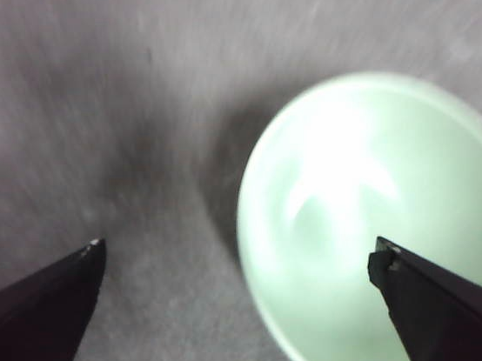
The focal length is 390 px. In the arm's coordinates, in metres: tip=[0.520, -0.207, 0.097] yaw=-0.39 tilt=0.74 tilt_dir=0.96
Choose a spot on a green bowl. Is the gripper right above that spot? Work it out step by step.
Green bowl: pixel (373, 224)
Going straight down, the gripper lands at: (210, 277)
Offset right in the picture: about 0.097 m
Offset up in the picture: about 0.031 m
Picture right, in the arm's axes = (cos(yaw), sin(yaw)) = (cos(-0.39), sin(-0.39)) = (0.925, -0.380)
Picture up, in the arm's axes = (-sin(yaw), cos(yaw)) = (0.380, 0.925)
Move = offset right * picture right + offset up * picture up = 0.097 * (0.925, -0.380) + 0.031 * (0.380, 0.925) = (0.102, -0.008) m
Target = tip + move = (0.520, -0.207) + (0.102, -0.008) = (0.622, -0.215) m
Length of the move = sqrt(0.102^2 + (-0.008)^2) = 0.102 m
Lined up (within 0.02 m)? 0.102 >= 0.02, so no
